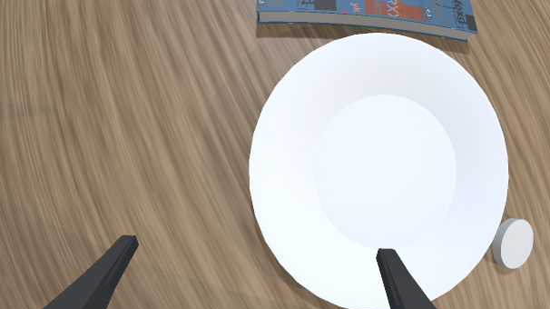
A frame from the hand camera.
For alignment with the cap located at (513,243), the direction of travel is right.
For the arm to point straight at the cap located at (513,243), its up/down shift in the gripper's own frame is 0.086 m down.
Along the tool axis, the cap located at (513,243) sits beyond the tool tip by 0.082 m.
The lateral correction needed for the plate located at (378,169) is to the right.
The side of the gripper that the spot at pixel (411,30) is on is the right.
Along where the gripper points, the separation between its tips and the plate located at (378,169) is 0.116 m.
